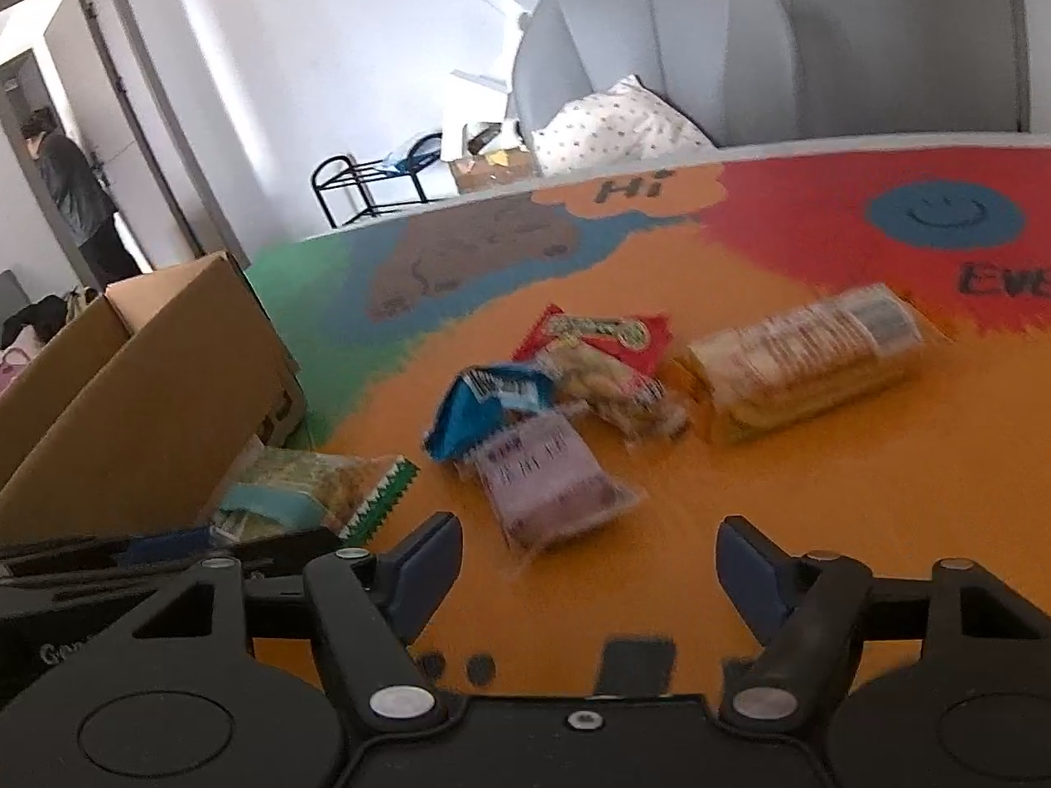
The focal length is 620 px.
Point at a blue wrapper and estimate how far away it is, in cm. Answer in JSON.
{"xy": [489, 402], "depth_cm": 23.7}
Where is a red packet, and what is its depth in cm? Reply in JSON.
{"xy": [597, 332], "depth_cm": 26.3}
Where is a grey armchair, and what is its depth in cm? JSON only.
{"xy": [651, 38], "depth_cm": 92.1}
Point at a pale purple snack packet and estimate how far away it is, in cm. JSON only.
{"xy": [552, 485], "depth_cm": 19.5}
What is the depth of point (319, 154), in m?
2.388
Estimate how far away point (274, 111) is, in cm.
230.0
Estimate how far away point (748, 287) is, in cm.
29.7
